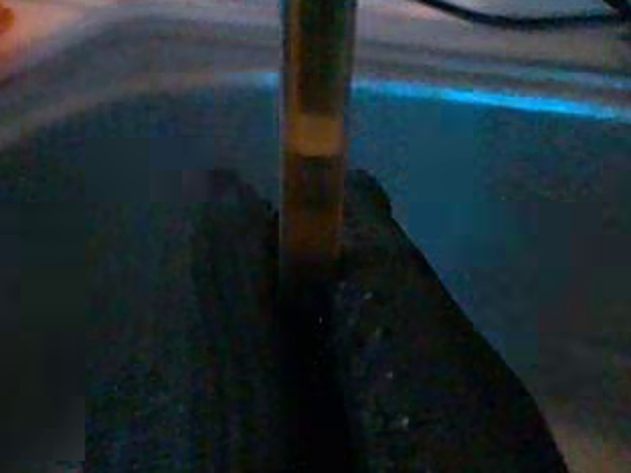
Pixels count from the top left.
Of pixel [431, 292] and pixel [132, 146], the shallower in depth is pixel [431, 292].
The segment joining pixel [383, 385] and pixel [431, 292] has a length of 1 cm.
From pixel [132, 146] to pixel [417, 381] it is 30 cm.
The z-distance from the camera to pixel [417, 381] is 6 cm.
